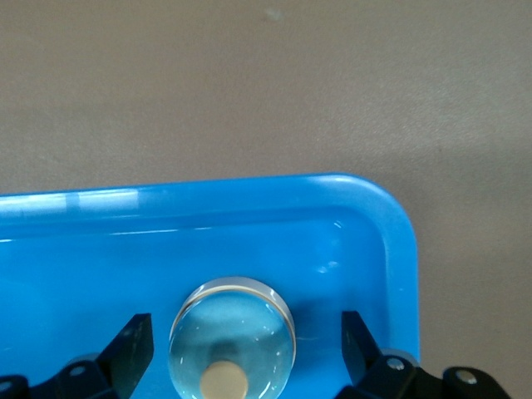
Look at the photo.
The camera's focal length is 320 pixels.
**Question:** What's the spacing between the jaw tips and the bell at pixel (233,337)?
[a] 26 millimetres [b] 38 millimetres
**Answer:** a

